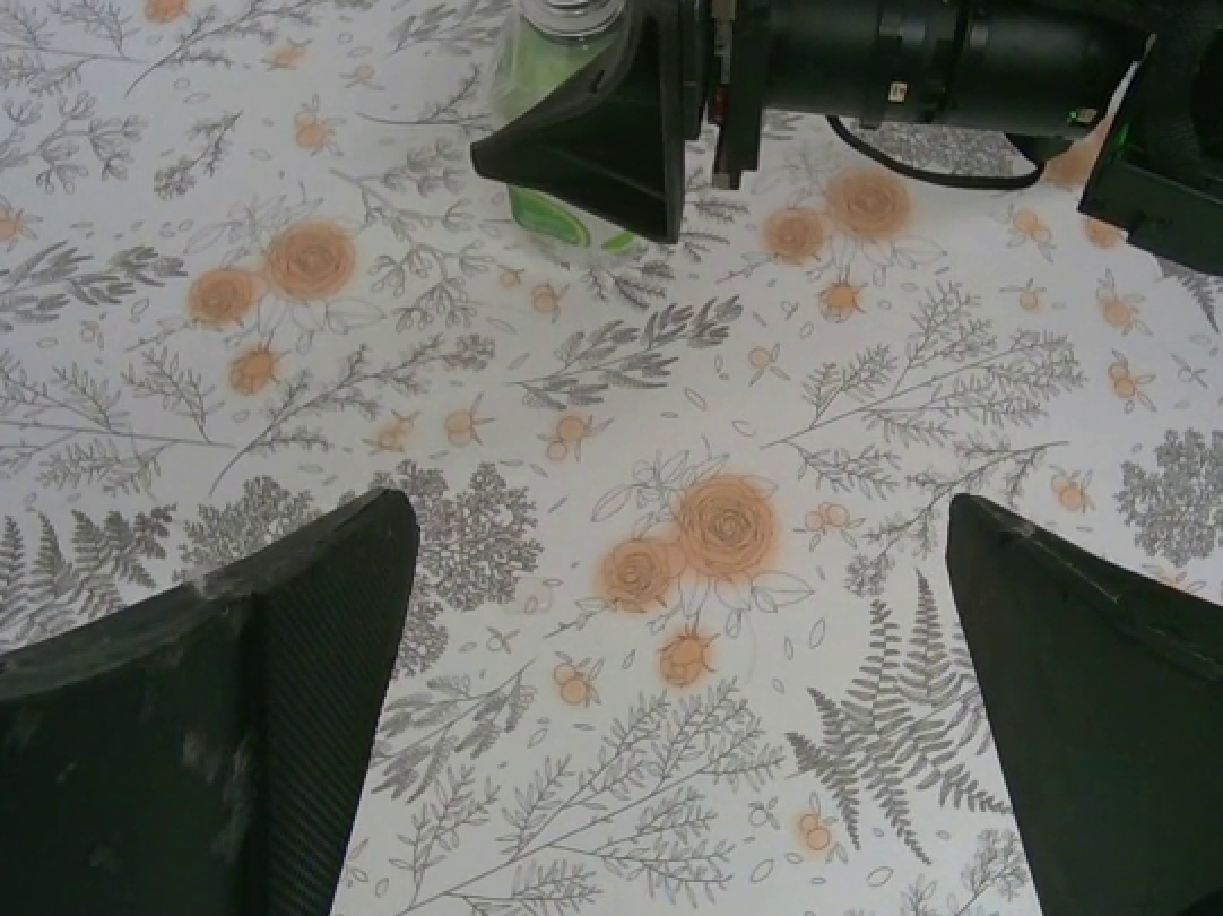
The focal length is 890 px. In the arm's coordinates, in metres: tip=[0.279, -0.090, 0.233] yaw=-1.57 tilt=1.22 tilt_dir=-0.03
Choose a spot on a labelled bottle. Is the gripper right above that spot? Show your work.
Labelled bottle: at (559, 28)
Spot straight below the gripper: (646, 633)
Offset right in the picture ~ -0.037 m
Offset up in the picture ~ 0.198 m
Picture right, in the arm's axes = (cos(yaw), sin(yaw)) = (cos(-1.57), sin(-1.57)) = (0.001, -1.000)
Picture up, in the arm's axes = (-sin(yaw), cos(yaw)) = (1.000, 0.001)
Move = offset right * picture right + offset up * picture up = -0.037 * (0.001, -1.000) + 0.198 * (1.000, 0.001) = (0.198, 0.037) m
Goal = tip + move = (0.279, -0.090) + (0.198, 0.037) = (0.477, -0.053) m
Length of the move = sqrt(0.198**2 + 0.037**2) = 0.201 m
Lined up (within 0.02 m)? 0.201 >= 0.02, so no
